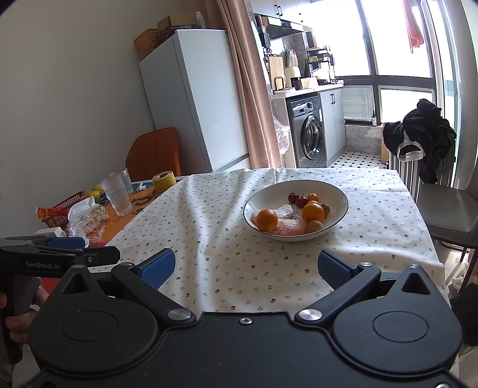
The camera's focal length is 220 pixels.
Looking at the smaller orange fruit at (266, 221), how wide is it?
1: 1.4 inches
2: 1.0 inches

1

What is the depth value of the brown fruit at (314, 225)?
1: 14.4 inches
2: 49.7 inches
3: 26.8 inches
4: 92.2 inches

1

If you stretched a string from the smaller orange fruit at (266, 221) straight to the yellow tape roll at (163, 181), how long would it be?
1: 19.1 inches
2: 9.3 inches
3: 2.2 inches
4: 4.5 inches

1

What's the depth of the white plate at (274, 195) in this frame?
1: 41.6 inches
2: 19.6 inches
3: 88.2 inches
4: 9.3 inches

2

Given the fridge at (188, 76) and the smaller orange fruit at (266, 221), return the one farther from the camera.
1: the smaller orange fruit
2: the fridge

2

